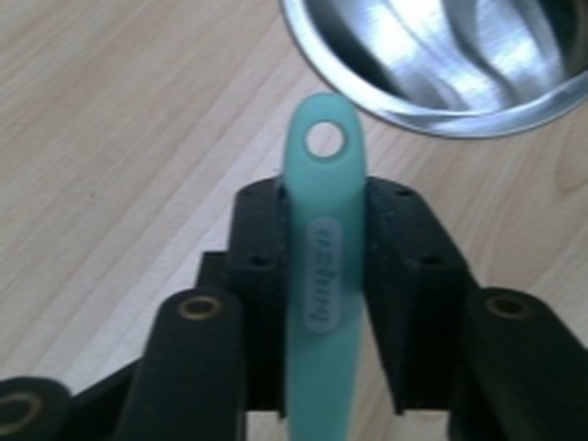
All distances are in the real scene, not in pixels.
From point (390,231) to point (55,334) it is 15.5 cm.
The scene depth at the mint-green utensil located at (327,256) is 10.9 cm.
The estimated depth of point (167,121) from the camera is 20.9 cm.
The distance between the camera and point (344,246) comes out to 10.9 cm.
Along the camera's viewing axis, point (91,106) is 21.0 cm out.
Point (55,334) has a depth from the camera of 19.5 cm.
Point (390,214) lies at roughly 9.4 cm from the camera.
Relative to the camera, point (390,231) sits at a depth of 8.9 cm.
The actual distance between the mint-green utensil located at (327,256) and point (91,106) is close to 14.5 cm.
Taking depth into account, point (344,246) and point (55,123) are 15.3 cm apart.
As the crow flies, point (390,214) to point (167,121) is 13.9 cm.
